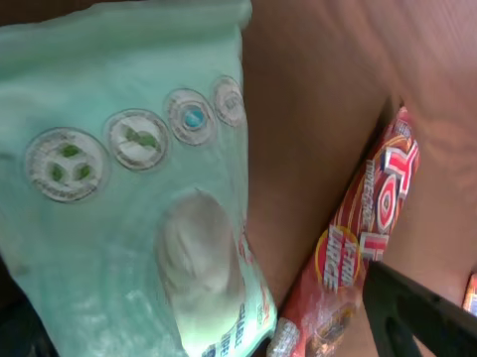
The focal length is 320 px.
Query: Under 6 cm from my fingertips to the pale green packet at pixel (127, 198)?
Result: yes
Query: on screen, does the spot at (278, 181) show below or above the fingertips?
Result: above
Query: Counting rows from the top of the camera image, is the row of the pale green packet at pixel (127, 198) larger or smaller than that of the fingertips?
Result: smaller
